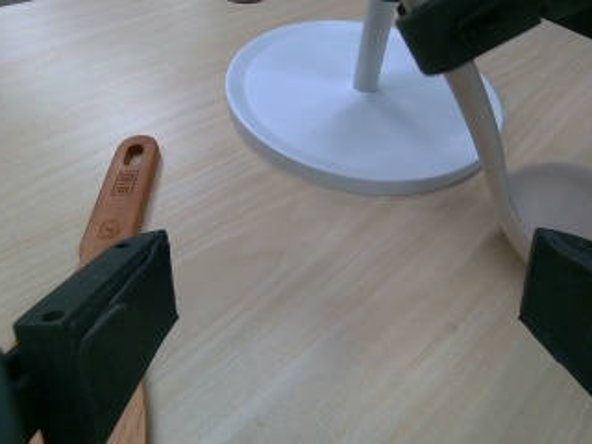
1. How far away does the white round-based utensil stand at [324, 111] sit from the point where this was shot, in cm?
28.1 cm
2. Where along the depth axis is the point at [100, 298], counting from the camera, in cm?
6.8 cm
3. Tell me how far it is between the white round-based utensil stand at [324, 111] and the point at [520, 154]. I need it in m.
0.144 m
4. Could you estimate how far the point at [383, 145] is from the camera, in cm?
26.2 cm
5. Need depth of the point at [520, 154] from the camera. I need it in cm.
28.2 cm
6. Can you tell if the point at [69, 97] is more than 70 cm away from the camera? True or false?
False
